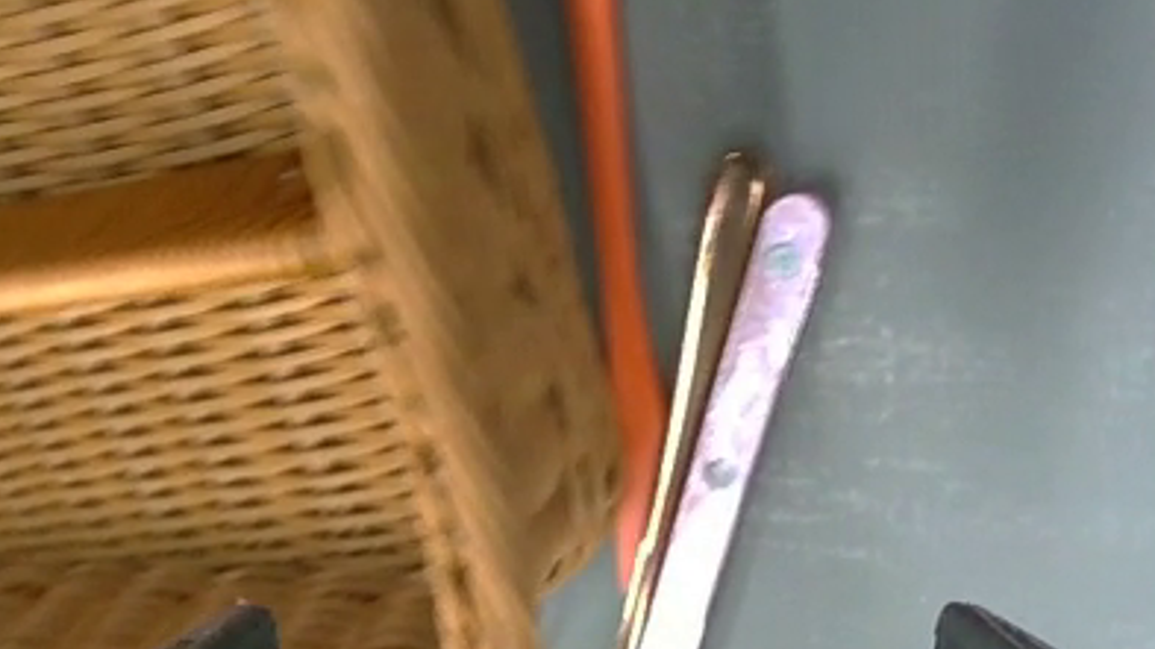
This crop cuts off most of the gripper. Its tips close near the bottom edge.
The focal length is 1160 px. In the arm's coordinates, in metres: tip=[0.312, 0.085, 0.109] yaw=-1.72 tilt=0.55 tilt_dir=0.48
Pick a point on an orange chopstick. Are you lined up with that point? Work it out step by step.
Orange chopstick: pixel (592, 22)
Where the gripper would land: (760, 406)
Error right in the picture ≈ -0.035 m
Error up in the picture ≈ 0.069 m
Picture right, in the arm's axes = (cos(yaw), sin(yaw)) = (cos(-1.72), sin(-1.72)) = (-0.149, -0.989)
Picture up, in the arm's axes = (-sin(yaw), cos(yaw)) = (0.989, -0.149)
Move = error right * picture right + error up * picture up = -0.035 * (-0.149, -0.989) + 0.069 * (0.989, -0.149) = (0.073, 0.024) m
Goal = tip + move = (0.312, 0.085) + (0.073, 0.024) = (0.385, 0.109) m
Distance to move = sqrt(0.073^2 + 0.024^2) = 0.077 m
Lined up (within 0.02 m)? 0.077 >= 0.02, so no
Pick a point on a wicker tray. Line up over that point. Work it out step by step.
Wicker tray: pixel (136, 274)
Where the gripper would land: (760, 406)
Error right in the picture ≈ -0.094 m
Error up in the picture ≈ 0.031 m
Picture right, in the arm's axes = (cos(yaw), sin(yaw)) = (cos(-1.72), sin(-1.72)) = (-0.149, -0.989)
Picture up, in the arm's axes = (-sin(yaw), cos(yaw)) = (0.989, -0.149)
Move = error right * picture right + error up * picture up = -0.094 * (-0.149, -0.989) + 0.031 * (0.989, -0.149) = (0.045, 0.088) m
Goal = tip + move = (0.312, 0.085) + (0.045, 0.088) = (0.357, 0.173) m
Distance to move = sqrt(0.045^2 + 0.088^2) = 0.099 m
Lined up to begin with (within 0.02 m)? 0.099 >= 0.02, so no
